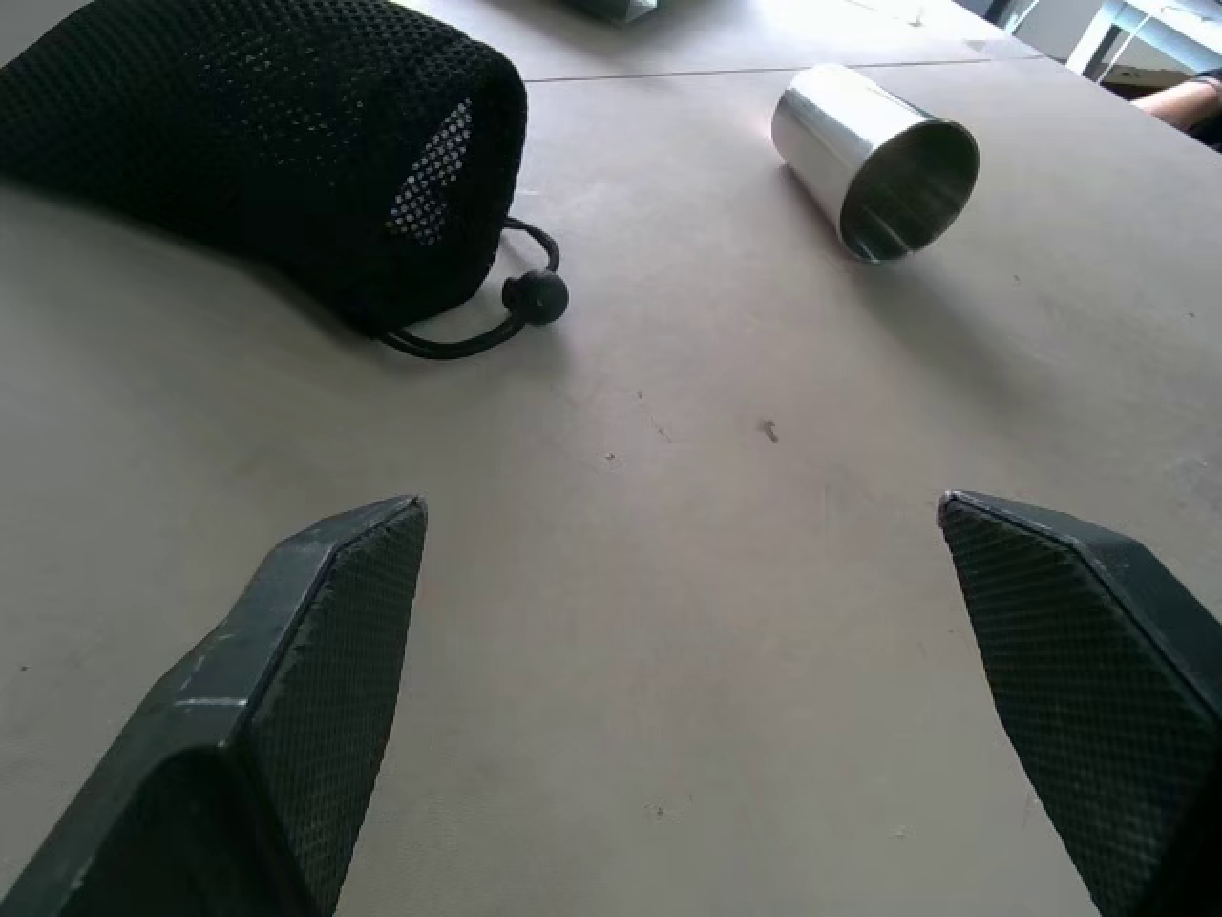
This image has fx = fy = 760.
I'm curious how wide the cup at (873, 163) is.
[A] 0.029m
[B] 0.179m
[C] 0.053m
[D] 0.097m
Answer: [C] 0.053m
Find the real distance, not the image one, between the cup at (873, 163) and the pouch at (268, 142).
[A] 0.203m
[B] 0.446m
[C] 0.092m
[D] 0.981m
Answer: [A] 0.203m
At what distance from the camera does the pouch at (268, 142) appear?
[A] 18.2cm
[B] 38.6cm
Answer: [A] 18.2cm
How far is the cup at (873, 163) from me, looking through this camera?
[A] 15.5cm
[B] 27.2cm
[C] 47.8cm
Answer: [B] 27.2cm
